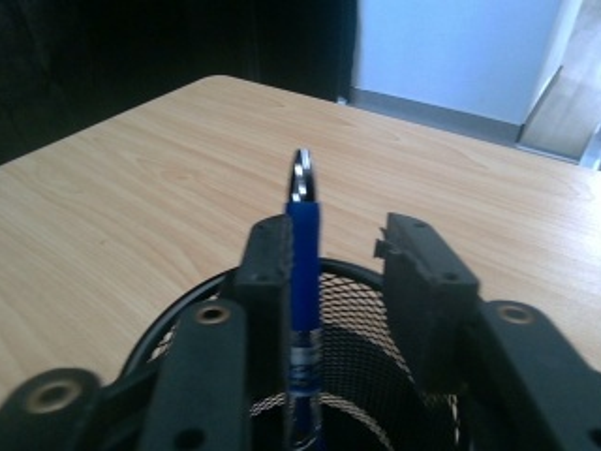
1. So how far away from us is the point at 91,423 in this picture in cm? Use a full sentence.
The range from the camera to the point at 91,423 is 5.3 centimeters.
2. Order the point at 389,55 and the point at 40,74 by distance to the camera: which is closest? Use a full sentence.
Of the point at 389,55 and the point at 40,74, the one in front from the camera's view is the point at 40,74.
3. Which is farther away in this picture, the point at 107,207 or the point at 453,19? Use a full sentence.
Of the two, the point at 107,207 and the point at 453,19, the farther is the point at 453,19.
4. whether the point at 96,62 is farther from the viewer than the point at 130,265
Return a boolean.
true
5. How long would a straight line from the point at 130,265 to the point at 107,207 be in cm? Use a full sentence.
The estimated distance from the point at 107,207 to the point at 130,265 is 7.9 centimeters.
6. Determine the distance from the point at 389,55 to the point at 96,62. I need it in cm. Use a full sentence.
The point at 96,62 lies at a distance from the point at 389,55 of about 115.8 centimeters.
